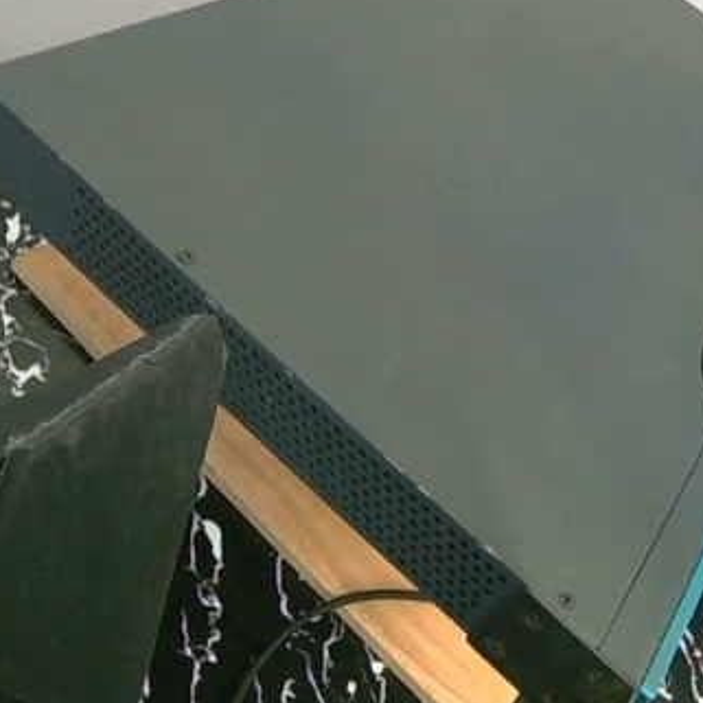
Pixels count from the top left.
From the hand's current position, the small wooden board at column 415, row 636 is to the left.
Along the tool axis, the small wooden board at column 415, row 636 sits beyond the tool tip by 7.2 cm.
